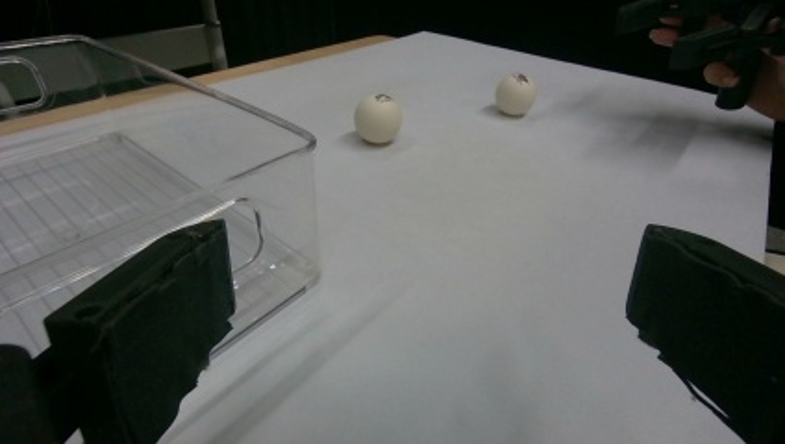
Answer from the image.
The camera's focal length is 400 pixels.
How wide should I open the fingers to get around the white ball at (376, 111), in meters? Approximately 0.04 m
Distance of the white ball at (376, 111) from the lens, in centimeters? Approximately 32 cm
